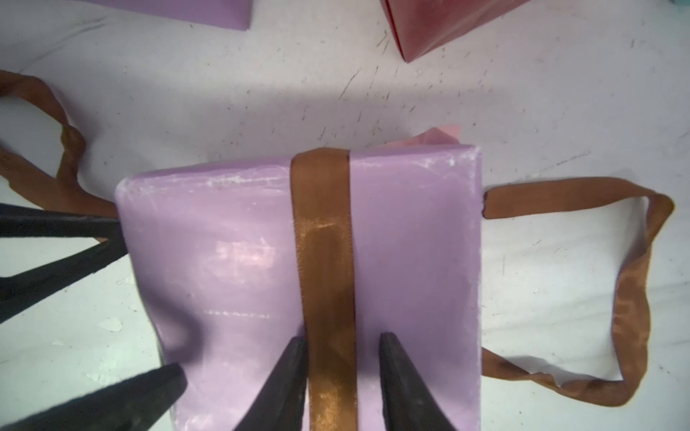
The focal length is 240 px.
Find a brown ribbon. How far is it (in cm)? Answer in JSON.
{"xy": [320, 169], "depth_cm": 8.1}
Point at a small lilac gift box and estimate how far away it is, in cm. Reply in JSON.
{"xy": [207, 217], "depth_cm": 8.5}
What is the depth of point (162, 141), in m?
0.16
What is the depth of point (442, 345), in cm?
9.0
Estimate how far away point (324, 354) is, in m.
0.09
